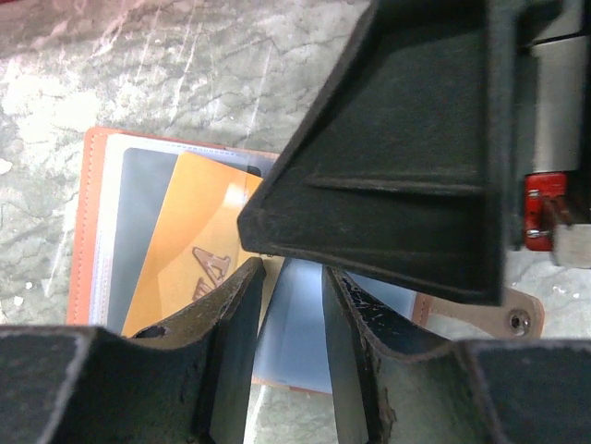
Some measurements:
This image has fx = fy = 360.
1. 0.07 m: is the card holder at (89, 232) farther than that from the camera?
Yes
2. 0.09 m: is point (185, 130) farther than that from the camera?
Yes
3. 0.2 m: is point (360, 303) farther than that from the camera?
No
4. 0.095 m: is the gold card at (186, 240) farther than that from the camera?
Yes
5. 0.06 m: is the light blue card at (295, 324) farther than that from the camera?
Yes
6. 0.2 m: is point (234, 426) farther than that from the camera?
No
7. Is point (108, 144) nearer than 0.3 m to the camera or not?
Yes
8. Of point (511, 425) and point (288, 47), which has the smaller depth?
Point (511, 425)
